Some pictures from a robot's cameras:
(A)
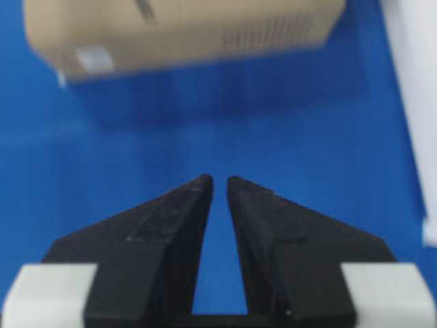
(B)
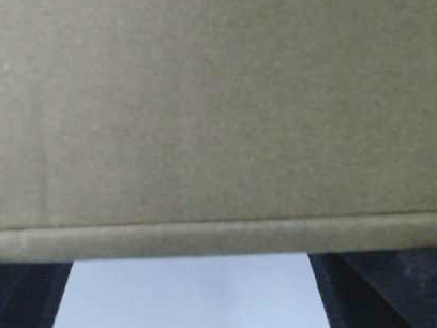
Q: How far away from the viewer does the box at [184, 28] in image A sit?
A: 290 millimeters.
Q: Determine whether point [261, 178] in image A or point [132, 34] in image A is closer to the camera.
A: Point [132, 34] in image A.
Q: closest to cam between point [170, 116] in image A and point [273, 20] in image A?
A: Point [273, 20] in image A.
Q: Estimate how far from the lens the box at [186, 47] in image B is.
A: 84 millimeters.
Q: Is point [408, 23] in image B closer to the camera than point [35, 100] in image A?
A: Yep.
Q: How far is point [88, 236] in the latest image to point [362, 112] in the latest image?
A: 40 millimeters.
